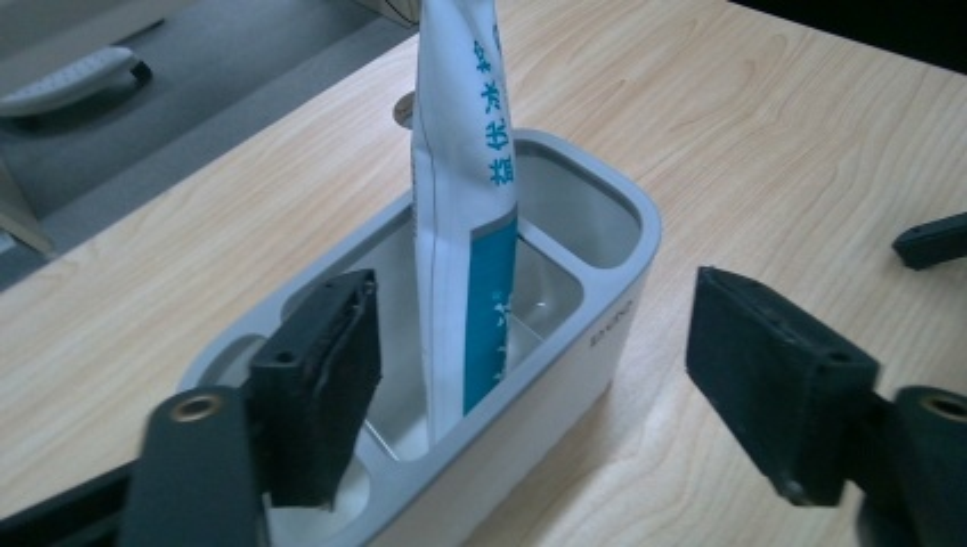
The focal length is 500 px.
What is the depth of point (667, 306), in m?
0.259
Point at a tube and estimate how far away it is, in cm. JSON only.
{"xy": [464, 229], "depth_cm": 14.9}
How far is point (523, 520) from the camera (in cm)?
21.2
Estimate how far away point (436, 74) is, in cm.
13.5
